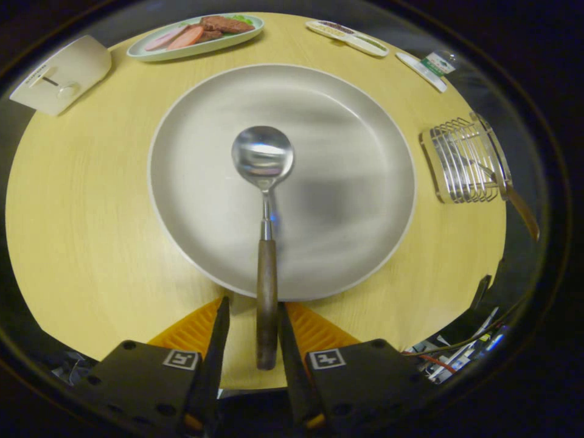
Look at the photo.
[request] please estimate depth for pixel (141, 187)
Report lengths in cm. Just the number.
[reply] 13.4
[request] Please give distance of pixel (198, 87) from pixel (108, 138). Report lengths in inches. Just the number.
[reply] 4.7
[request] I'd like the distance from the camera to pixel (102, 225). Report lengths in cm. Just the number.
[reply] 12.5
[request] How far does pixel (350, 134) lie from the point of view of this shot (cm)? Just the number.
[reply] 16.4
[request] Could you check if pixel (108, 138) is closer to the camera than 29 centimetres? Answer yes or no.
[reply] Yes.
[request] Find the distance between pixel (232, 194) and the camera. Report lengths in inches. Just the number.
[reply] 5.6
